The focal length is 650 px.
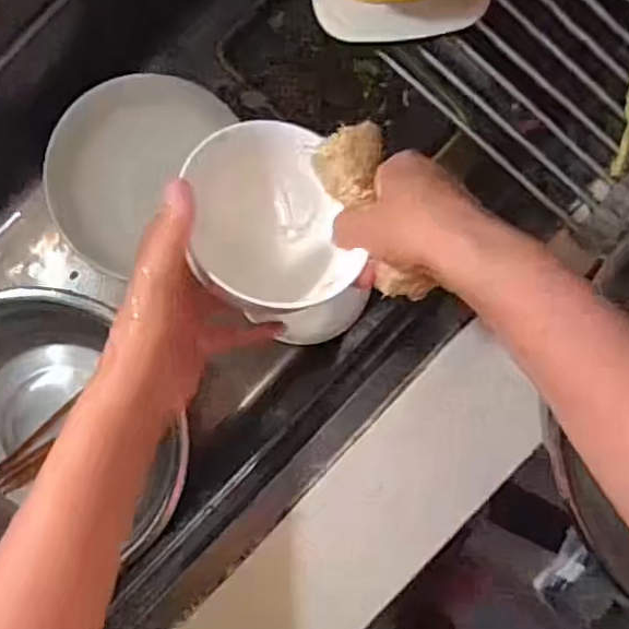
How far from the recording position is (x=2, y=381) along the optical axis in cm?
60.7

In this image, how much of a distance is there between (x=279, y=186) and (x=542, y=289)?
0.218 m

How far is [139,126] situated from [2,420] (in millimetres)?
312

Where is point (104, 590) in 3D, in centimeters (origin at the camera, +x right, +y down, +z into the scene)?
(-11.2, 14.7, 32.5)

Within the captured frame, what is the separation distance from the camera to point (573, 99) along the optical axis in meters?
0.475

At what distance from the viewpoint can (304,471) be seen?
1.474ft

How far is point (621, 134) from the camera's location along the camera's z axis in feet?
1.542

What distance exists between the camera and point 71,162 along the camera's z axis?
561 millimetres

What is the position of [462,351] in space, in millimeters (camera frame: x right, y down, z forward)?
(99, 28, 455)

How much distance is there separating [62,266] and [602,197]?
475 mm

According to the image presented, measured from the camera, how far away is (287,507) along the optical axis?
17.53 inches

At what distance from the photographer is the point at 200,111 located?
586mm

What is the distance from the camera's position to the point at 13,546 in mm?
303

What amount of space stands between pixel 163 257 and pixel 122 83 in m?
0.277

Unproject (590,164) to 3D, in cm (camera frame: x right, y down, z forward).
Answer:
(19.0, -10.2, 48.0)

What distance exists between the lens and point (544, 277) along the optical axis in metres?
0.300

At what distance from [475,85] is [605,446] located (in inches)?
11.22

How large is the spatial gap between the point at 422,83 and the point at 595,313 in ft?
0.778
